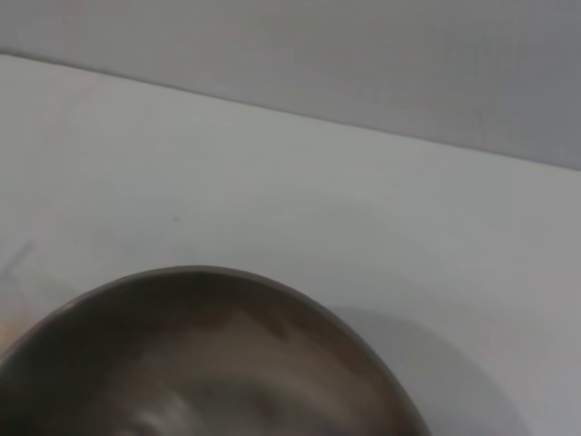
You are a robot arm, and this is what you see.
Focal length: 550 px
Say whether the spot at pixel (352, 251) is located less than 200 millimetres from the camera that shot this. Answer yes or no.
no

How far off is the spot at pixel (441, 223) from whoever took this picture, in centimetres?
~33 centimetres

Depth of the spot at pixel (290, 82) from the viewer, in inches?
~14 inches

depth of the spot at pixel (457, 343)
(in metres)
~0.30 metres

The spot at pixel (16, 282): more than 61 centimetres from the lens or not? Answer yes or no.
no

